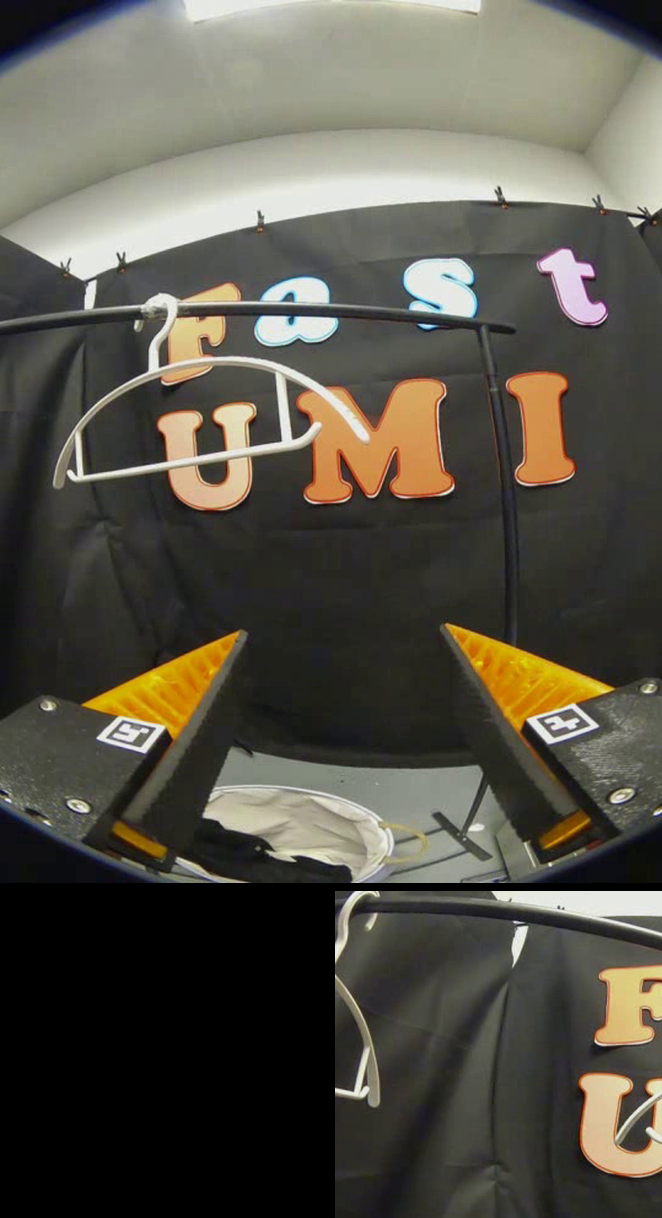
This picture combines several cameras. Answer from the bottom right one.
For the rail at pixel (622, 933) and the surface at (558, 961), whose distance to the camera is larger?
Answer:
The surface at (558, 961)
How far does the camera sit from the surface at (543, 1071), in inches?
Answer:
44.5 in
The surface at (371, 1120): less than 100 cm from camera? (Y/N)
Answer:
Y
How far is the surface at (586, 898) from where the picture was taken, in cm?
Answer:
159.3 cm
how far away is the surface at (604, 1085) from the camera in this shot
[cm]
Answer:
99.6 cm
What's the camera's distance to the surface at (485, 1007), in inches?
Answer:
45.8 in
